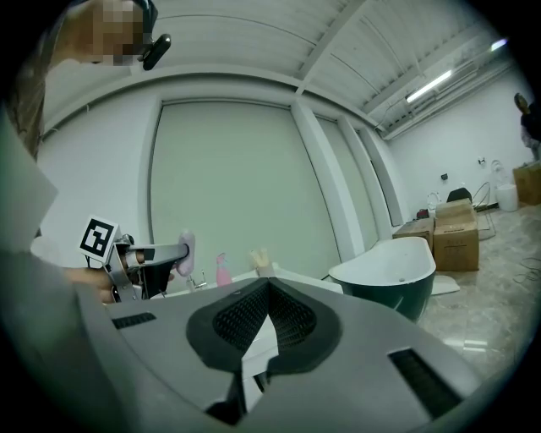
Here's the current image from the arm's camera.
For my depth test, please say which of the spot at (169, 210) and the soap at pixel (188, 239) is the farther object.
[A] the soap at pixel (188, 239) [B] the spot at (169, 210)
B

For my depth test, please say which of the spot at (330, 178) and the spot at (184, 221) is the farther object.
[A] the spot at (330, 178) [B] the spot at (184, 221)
A

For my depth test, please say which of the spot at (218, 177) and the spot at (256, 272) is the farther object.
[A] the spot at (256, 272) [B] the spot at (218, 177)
B

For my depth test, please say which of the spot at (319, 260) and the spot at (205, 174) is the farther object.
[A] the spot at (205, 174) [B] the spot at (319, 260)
B

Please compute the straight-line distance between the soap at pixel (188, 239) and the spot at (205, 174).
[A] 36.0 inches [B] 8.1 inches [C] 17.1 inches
A

